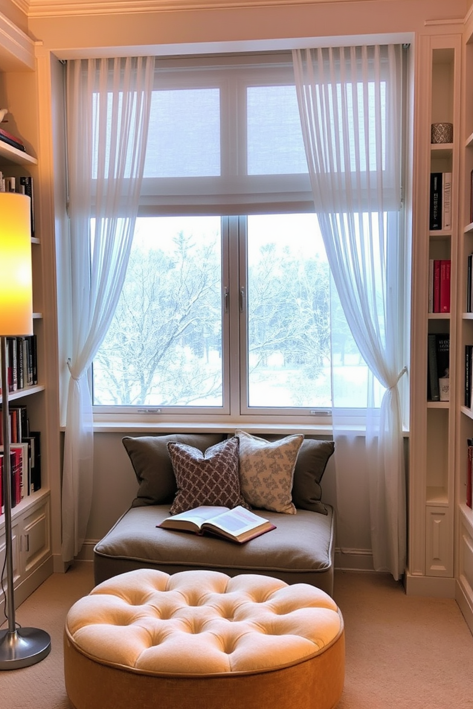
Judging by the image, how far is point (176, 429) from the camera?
3512 mm

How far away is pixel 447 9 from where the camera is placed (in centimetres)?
300

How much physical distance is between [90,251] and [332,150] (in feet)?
4.41

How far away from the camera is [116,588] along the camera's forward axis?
239cm

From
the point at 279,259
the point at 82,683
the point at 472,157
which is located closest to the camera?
the point at 82,683

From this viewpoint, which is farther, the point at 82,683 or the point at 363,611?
the point at 363,611

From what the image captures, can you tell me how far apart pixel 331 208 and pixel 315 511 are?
1498 mm

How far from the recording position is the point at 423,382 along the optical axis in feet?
10.3

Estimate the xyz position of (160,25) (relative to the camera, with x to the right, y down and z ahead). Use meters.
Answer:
(-0.36, -1.57, 3.15)

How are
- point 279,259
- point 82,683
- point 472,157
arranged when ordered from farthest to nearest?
point 279,259, point 472,157, point 82,683

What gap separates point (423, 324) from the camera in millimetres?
3107

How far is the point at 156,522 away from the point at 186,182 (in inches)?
69.1

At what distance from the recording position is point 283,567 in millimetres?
2678

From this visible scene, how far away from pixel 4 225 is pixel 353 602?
2.27 m

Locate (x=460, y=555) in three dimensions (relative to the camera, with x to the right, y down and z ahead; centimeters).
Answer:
(105, 95, 313)

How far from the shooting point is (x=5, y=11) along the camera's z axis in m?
2.98

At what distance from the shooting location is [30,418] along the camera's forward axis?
3.42 m

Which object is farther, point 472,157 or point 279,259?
point 279,259

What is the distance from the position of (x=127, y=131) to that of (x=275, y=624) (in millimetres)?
2437

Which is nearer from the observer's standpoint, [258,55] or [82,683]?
[82,683]

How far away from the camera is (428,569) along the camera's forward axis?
10.5 ft

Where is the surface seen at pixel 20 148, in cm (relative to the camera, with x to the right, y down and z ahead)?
(-104, -100, 319)

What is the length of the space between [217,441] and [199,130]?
64.9 inches
